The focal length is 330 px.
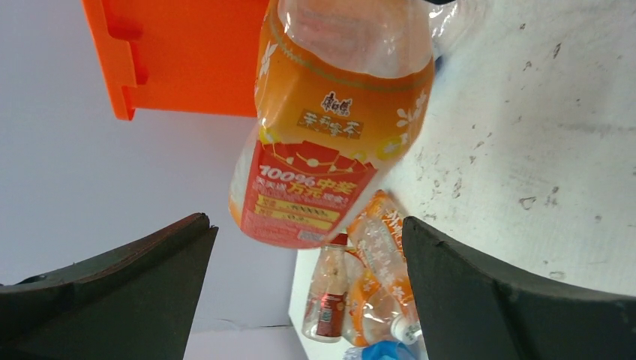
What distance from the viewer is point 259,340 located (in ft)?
2.647

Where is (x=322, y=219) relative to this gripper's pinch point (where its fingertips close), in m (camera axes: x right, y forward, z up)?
(0.008, 0.013, -0.001)

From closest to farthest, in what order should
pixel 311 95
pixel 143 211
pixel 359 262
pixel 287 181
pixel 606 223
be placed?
1. pixel 311 95
2. pixel 287 181
3. pixel 606 223
4. pixel 359 262
5. pixel 143 211

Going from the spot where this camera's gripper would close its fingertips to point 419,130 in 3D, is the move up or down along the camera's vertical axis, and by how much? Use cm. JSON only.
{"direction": "up", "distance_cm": 3.8}

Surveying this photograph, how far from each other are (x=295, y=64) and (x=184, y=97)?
0.427 meters

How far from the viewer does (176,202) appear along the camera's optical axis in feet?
2.352

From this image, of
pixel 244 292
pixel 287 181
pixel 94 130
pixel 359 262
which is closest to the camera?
pixel 287 181

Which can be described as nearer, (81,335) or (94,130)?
(81,335)

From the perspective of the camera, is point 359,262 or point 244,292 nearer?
point 359,262

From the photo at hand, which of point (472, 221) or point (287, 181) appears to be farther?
point (472, 221)

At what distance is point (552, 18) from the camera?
256mm

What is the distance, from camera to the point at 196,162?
0.713m

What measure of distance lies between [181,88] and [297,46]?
16.16 inches

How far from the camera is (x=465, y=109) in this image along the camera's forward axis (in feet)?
1.106

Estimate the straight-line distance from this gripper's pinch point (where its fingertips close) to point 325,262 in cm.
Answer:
33.1

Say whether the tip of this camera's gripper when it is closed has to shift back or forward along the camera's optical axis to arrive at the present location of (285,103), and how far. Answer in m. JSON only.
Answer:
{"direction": "back", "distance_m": 0.041}

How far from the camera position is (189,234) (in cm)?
12.1

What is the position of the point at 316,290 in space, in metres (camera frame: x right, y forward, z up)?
(0.001, 0.462, -0.152)

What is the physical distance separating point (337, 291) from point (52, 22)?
0.681m

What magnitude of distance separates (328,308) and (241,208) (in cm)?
31.2

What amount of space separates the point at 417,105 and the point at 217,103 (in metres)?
0.444

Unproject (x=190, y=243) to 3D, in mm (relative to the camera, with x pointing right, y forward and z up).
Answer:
(-48, 123, -23)

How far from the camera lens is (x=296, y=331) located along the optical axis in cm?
78.8

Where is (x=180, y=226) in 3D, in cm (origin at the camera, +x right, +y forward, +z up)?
(-5.1, 12.1, -1.6)

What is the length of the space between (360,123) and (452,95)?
28.9 cm

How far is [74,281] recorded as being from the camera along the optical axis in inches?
2.75

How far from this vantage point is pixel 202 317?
0.795 m
